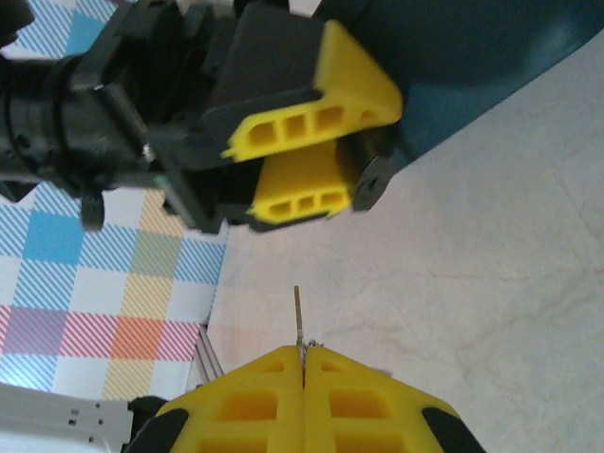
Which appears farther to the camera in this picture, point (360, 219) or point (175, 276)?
point (175, 276)

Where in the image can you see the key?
(299,316)

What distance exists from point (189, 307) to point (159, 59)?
716 mm

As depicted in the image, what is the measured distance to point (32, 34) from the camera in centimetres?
60.6

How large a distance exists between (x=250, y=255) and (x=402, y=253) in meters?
0.347

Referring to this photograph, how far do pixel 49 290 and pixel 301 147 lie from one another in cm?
70.0

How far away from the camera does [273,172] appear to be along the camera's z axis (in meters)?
0.155

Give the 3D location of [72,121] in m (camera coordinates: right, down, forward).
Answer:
(-0.087, -0.040, 0.140)

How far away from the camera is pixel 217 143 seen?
0.400ft

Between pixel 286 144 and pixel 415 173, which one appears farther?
pixel 415 173

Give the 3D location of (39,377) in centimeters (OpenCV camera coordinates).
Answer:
(-48.7, 28.0, 67.9)

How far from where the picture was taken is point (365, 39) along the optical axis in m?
0.136

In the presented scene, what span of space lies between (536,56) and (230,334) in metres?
0.563

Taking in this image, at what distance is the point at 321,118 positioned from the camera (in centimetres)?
12.7

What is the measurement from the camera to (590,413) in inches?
5.98

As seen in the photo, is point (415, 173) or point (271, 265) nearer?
point (415, 173)

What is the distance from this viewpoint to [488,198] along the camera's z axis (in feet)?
0.704

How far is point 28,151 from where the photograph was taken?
0.485 feet
